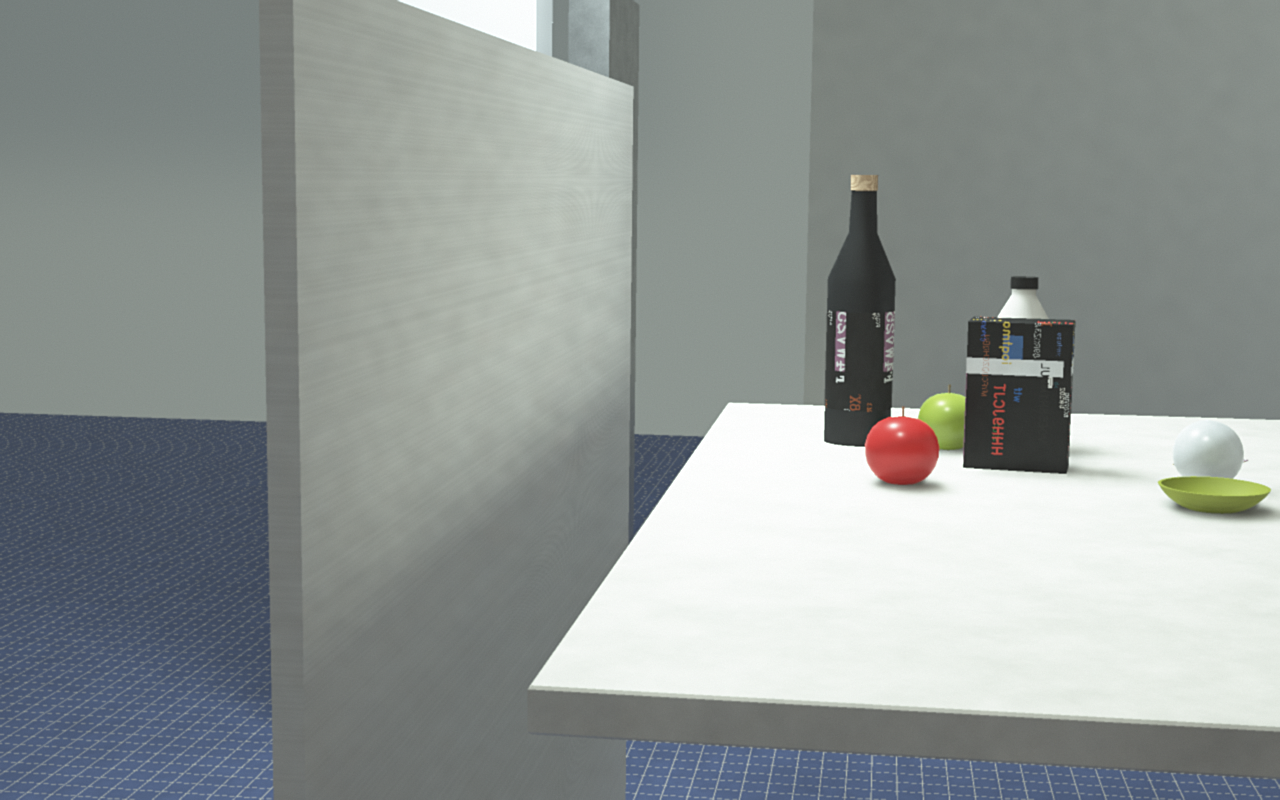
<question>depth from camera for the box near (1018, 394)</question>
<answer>1.71 meters</answer>
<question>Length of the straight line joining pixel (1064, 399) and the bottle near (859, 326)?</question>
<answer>0.25 meters</answer>
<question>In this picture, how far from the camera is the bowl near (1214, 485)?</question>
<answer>1.57 meters</answer>
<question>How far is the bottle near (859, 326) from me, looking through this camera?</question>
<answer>1.85 meters</answer>
